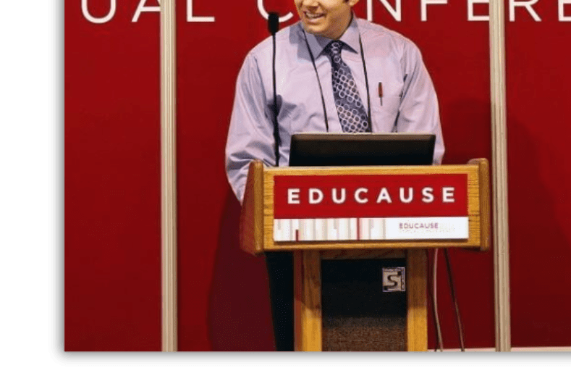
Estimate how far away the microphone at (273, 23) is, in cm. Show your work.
Edge pixels: (272, 11), (273, 35)
Actual span across the view ≈ 9.3 cm
Span in pixels = √((273 - 272)² + (35 - 11)²) = 24 px
Focal length ≈ 1300 px
Distance from the camera = focal length · actual span / span in pixels = 1300 · 9.3 / 24 = 503.8 cm
